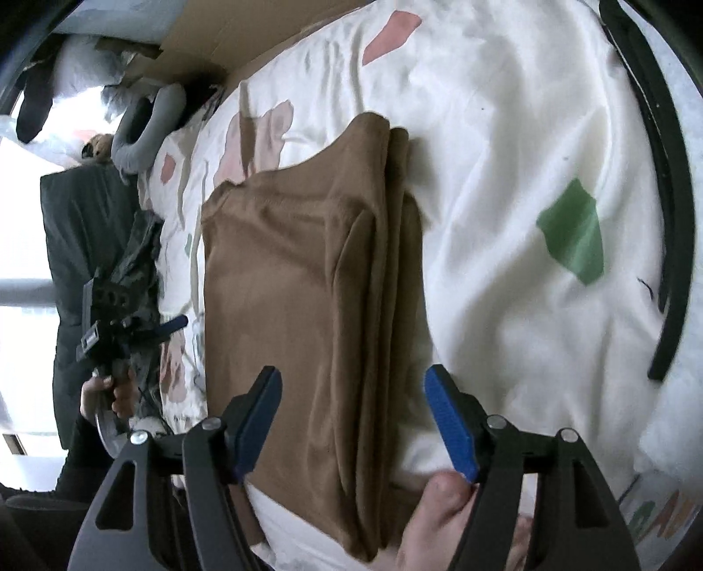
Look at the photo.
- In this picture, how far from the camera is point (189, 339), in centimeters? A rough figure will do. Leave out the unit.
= 41
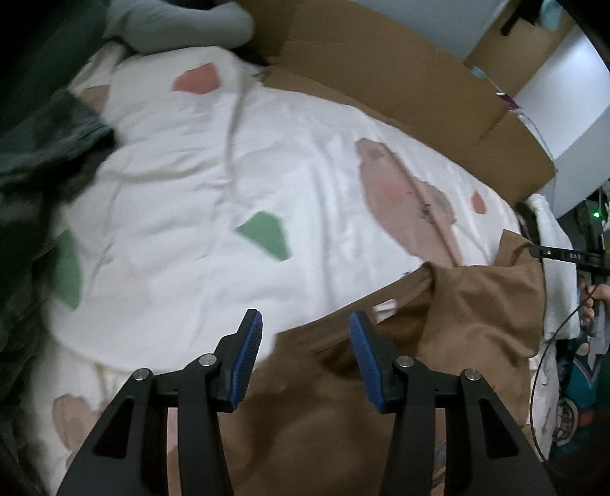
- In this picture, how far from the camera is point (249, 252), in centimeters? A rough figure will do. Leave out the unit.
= 20
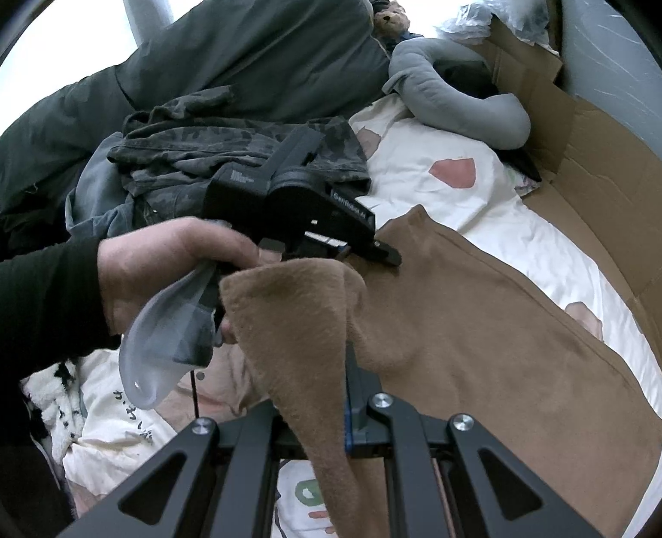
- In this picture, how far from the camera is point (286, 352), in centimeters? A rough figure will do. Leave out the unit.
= 7
